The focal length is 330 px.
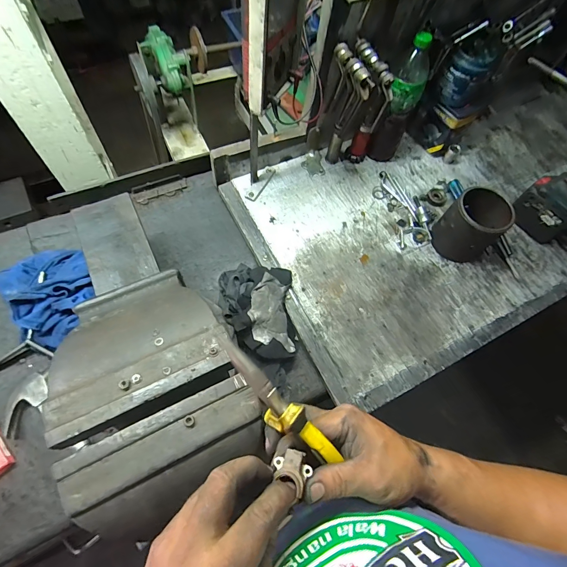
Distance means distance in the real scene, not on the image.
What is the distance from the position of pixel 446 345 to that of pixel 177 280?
20.59 inches

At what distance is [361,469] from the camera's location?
11.26 inches

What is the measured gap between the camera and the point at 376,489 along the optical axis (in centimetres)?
28.2

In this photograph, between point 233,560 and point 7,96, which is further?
point 7,96

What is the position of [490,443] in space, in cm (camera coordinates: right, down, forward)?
(103.5, 79.9, 166.0)

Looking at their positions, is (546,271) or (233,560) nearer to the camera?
(233,560)

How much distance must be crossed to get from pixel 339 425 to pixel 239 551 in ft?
0.435

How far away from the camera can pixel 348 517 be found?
0.285m

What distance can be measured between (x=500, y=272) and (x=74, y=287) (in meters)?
0.865

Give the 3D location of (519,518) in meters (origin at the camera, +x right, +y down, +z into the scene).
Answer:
(0.215, 0.215, 0.303)

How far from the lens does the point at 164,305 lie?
16.40 inches

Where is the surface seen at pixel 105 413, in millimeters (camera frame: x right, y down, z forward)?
(-177, 129, 330)

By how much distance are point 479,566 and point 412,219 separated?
2.189 feet

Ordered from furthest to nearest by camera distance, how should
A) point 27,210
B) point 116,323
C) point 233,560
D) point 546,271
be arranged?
point 27,210, point 546,271, point 116,323, point 233,560

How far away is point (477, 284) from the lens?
0.726 m

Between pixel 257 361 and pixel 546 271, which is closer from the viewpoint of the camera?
pixel 257 361

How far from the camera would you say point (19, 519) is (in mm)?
507

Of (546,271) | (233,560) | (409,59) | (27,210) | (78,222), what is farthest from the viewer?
(27,210)

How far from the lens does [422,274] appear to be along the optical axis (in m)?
0.722

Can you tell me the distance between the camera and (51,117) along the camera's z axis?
2.189 ft

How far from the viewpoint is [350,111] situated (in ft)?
2.098

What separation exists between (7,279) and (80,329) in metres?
0.351

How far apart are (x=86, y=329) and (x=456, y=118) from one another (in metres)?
0.853
